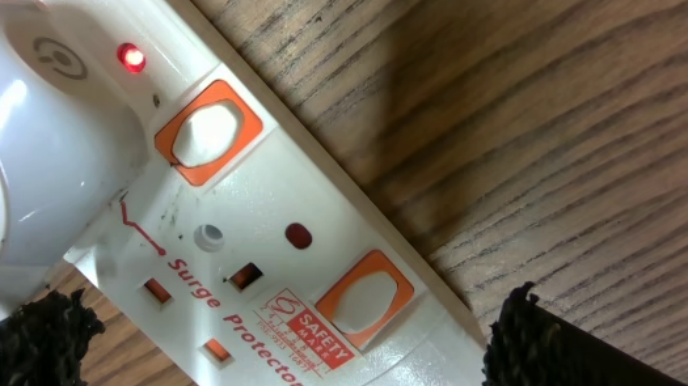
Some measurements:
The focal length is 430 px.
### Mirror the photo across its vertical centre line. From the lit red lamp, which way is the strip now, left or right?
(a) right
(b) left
(b)

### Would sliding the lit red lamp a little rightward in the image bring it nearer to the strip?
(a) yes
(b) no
(a)

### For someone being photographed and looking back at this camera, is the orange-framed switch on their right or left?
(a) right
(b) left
(a)

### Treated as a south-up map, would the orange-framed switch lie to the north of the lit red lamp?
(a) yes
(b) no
(a)

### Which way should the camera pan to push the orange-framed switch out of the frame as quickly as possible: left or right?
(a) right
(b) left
(a)

